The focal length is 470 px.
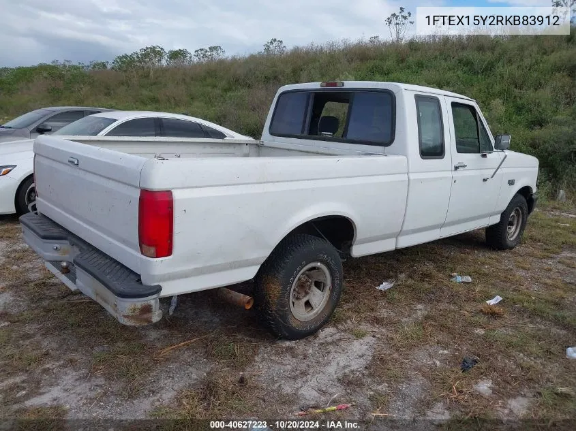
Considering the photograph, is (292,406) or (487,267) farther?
(487,267)

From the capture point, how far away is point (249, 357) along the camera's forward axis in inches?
132

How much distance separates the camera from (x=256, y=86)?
19375 mm

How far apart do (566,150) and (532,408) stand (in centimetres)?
895

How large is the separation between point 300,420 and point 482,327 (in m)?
1.99

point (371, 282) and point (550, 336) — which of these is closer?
point (550, 336)

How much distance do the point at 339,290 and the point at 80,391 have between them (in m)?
1.97

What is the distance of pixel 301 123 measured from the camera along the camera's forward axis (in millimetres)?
5051

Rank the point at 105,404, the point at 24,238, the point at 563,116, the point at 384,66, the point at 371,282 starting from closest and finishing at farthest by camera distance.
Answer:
1. the point at 105,404
2. the point at 24,238
3. the point at 371,282
4. the point at 563,116
5. the point at 384,66

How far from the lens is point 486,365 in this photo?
3357 millimetres

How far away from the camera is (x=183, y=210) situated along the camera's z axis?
2.64 meters

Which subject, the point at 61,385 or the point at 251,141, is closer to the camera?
the point at 61,385

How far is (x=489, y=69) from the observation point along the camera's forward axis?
603 inches

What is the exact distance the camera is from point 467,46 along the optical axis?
17.1 meters

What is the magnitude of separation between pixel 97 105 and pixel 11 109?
509 centimetres

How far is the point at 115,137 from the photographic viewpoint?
4.38 metres

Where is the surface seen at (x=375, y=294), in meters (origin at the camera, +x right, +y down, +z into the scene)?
(0.86, 0.78, 4.57)

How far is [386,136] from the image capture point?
13.8ft

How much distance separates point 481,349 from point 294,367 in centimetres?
148

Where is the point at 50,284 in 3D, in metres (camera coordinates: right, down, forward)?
(-2.27, 0.66, 4.45)

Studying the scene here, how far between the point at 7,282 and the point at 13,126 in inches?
177

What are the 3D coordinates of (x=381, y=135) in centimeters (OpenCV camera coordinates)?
(85, -73, 426)

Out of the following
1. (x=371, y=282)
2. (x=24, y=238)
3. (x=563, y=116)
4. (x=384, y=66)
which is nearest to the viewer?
(x=24, y=238)
